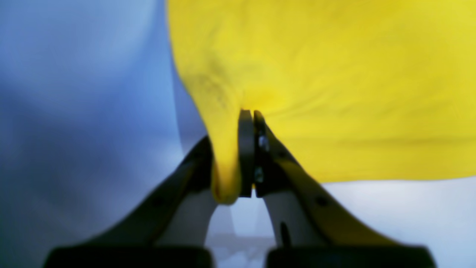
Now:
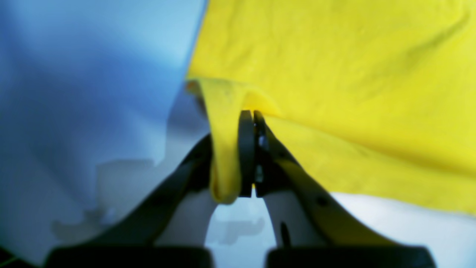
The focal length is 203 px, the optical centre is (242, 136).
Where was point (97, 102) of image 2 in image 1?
[84, 180]
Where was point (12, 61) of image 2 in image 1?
[9, 167]
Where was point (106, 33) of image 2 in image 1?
[73, 120]
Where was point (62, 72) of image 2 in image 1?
[49, 163]
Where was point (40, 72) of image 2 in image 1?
[33, 169]
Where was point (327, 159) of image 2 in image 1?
hidden
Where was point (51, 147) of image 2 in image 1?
[59, 228]
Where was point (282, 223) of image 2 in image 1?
on the gripper
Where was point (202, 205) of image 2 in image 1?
on the gripper
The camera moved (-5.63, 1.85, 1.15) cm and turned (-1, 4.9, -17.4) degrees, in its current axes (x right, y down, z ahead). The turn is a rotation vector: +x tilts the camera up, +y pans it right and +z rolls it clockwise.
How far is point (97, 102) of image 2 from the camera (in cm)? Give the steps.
In image 1: (84, 180)
Lens distortion: small
Corrected for the turn = (84, 180) rotated by (1, -4.9, 17.4) degrees = (48, 124)
Shift in x = 48 - 97 = -49 px
Pixels from centre = 48 - 242 = -194 px
Depth = (focal length · move right - pixels from centre · move ahead) / shift = (203 · (-5.63) - (-194) · 1.15) / (-49) = (-1142.89 - (-223.1)) / (-49) = -919.79 / (-49) = 18.8 cm
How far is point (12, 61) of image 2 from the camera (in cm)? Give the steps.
In image 1: (9, 167)
Lens distortion: too large to triangulate
Depth ≈ 17.4 cm
